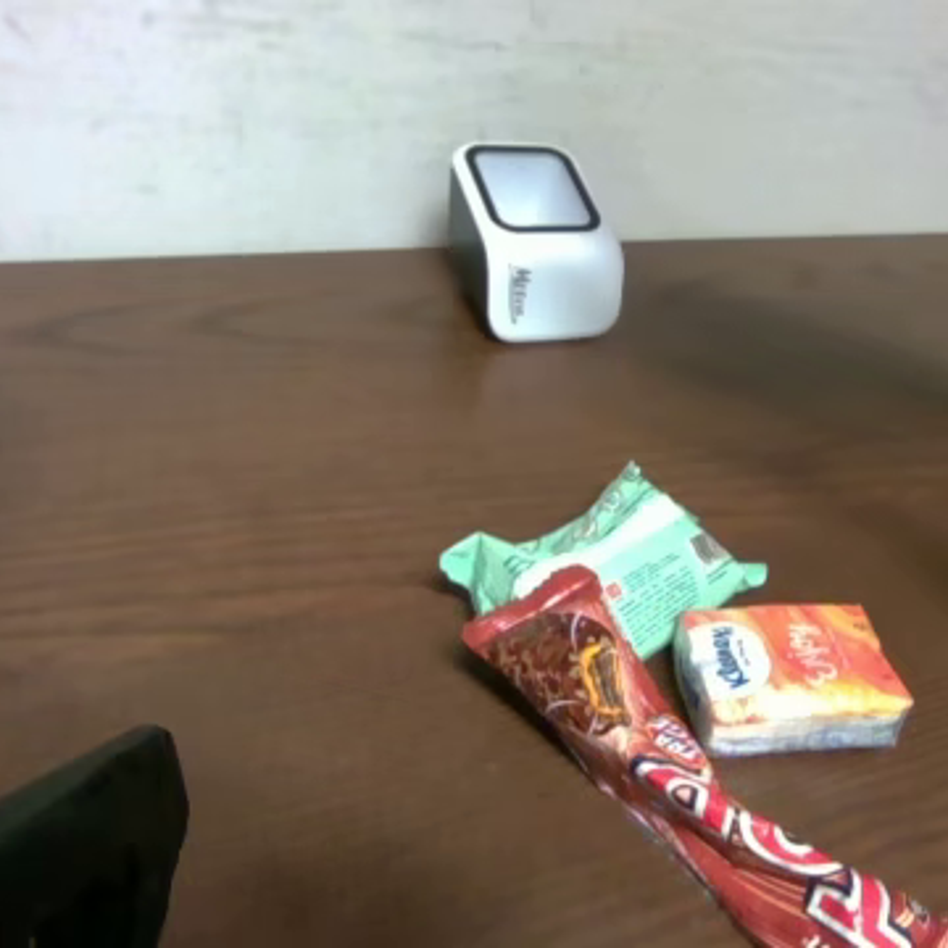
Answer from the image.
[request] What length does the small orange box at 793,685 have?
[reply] 76 millimeters.
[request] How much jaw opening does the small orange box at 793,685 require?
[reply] 53 millimeters.
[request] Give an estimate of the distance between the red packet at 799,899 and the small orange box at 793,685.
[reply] 73 millimeters.
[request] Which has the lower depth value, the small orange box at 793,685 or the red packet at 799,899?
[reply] The red packet.
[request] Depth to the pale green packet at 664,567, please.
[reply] 333 millimeters.
